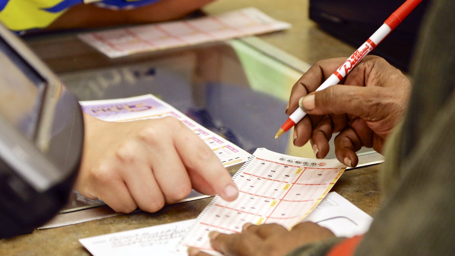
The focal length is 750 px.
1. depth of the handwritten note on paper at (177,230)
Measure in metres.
0.585 metres
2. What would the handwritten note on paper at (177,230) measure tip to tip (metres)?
0.220 metres
